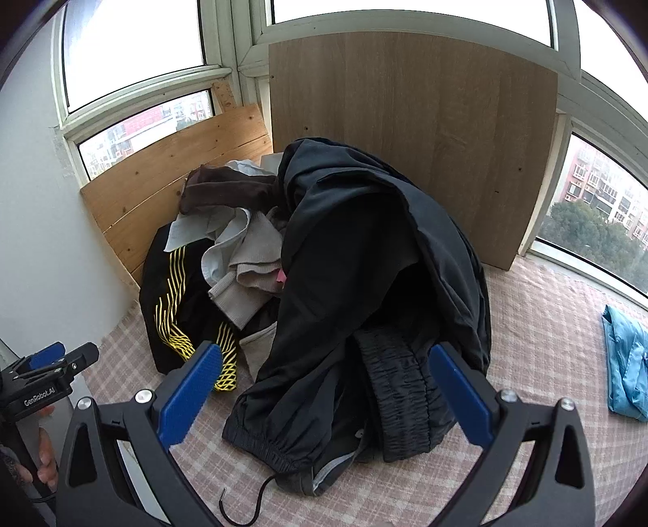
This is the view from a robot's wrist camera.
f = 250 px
Question: Find the distance between the brown panel at pixel <412, 133> and the black trousers at pixel <376, 304>. Give it in metres. A rough figure will do. Just the number.
Answer: 0.33

Question: hey which is further back, pixel <482, 128> or the black trousers at pixel <376, 304>
Answer: pixel <482, 128>

Question: Depth to the gathered waistband at pixel <401, 397>, please. Give it in metres. A rough figure will do. Just the number.
Answer: 0.21

Question: What depth does the camera see the pine board at pixel <173, 187> at (metres)? A rough figure will do. Just the number.
Answer: 0.41

